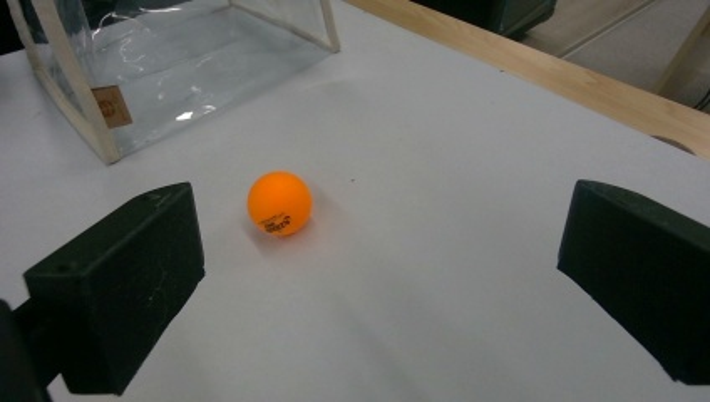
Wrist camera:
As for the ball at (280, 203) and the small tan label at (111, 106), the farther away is the small tan label.
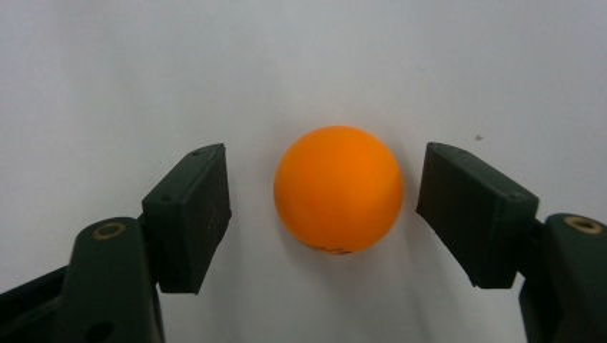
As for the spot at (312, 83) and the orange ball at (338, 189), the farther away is the spot at (312, 83).
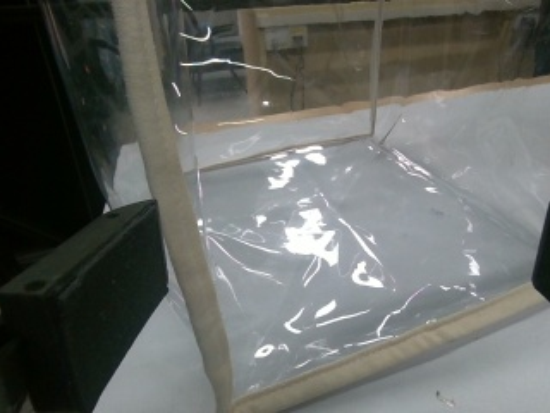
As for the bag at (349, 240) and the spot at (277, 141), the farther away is the spot at (277, 141).
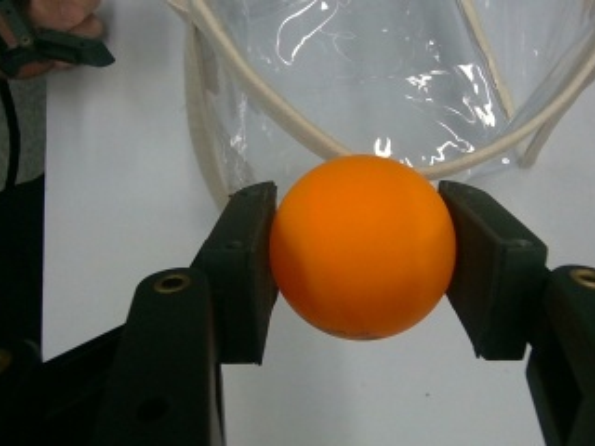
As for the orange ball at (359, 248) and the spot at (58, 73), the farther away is the spot at (58, 73).
